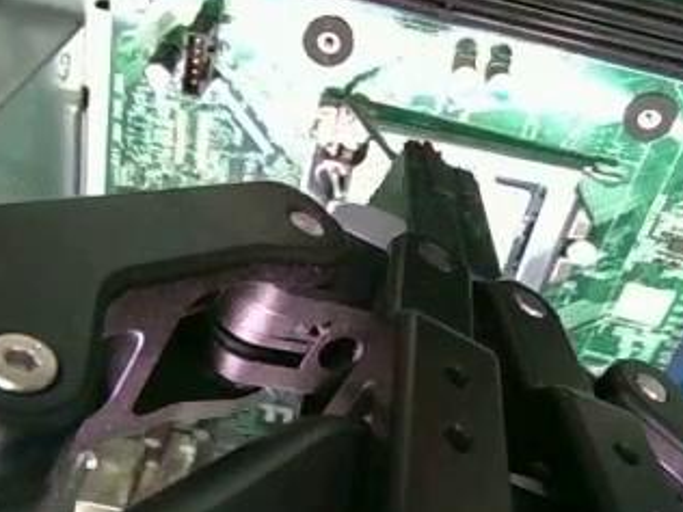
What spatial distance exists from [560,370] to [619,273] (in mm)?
115

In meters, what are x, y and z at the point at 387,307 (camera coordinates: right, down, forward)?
(0.006, 0.007, 0.107)

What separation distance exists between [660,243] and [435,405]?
0.481 feet

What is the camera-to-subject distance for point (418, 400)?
3.38 inches

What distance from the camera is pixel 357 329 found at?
0.116 metres

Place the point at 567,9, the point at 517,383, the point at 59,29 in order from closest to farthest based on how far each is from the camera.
the point at 517,383, the point at 567,9, the point at 59,29

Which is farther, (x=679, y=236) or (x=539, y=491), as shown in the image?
(x=679, y=236)

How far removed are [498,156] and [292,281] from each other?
103 mm

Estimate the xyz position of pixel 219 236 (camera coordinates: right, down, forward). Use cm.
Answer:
(-1.4, -0.2, 10.2)

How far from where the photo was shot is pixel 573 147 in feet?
0.660

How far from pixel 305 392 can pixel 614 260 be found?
129 millimetres

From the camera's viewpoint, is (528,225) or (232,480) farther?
(528,225)

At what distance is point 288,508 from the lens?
0.076m

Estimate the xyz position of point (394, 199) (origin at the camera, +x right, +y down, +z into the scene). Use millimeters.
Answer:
(9, -10, 149)

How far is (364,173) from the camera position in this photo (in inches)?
8.17

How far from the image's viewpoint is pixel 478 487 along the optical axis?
7.8 centimetres

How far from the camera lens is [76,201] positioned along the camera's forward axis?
9.5cm

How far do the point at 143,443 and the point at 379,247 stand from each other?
17.1 centimetres

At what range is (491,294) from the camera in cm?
12.6

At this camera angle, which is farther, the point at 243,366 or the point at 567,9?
the point at 567,9

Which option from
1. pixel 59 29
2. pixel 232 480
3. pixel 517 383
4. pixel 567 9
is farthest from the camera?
pixel 59 29

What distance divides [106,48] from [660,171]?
0.449ft

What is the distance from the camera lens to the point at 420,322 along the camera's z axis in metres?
0.100
